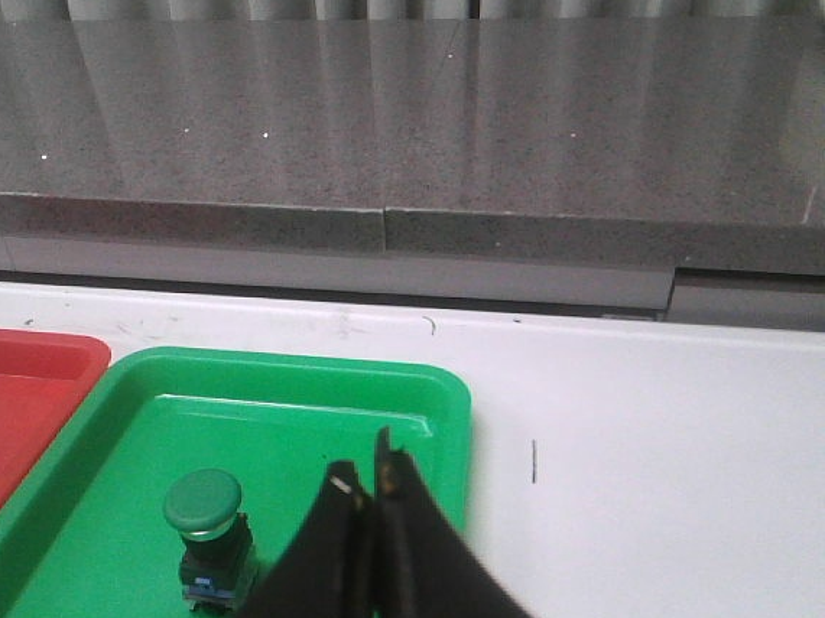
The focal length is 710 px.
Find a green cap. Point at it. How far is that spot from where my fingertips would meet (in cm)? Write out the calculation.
Where the fingertips would meet: at (376, 513), depth ≈ 11.7 cm
Green cap: at (204, 500), depth ≈ 34.5 cm
Forward = object depth - fingertip depth = 34.5 - 11.7 = 22.8 cm
Right of the fingertips ≈ -7.7 cm
Down from the fingertips ≈ 5.6 cm
Total distance = √(forward² + right² + down²) = √(22.8² + (-7.7)² + 5.6²) = 24.7 cm
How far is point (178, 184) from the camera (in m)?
0.62
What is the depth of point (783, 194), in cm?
54.6
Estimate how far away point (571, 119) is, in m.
0.70
